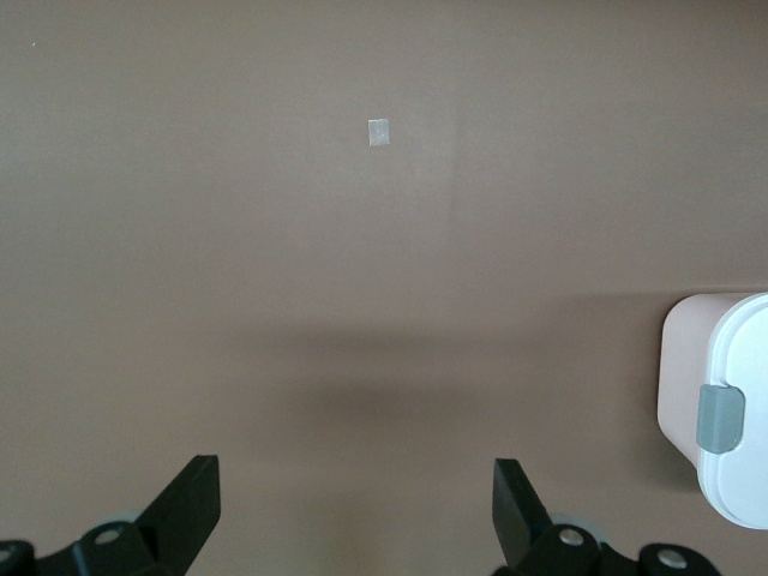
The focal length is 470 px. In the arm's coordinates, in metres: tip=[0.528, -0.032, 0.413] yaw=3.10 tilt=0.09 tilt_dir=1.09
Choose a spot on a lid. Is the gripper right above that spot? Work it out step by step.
Lid: at (732, 437)
Where the gripper would land: (391, 289)
Offset right in the image ≈ 0.326 m
Offset up in the image ≈ -0.127 m
Image right, in the arm's axes = (cos(yaw), sin(yaw)) = (cos(3.10), sin(3.10)) = (-0.999, 0.042)
Image up, in the arm's axes = (-sin(yaw), cos(yaw)) = (-0.042, -0.999)
Move = offset right × image right + offset up × image up = 0.326 × (-0.999, 0.042) + (-0.127) × (-0.042, -0.999) = (-0.320, 0.141) m
Target = tip + move = (0.528, -0.032) + (-0.320, 0.141) = (0.208, 0.109) m
Length of the move = √((-0.320)² + 0.141²) = 0.350 m
Lined up (within 0.02 m)? 0.350 ≥ 0.02, so no
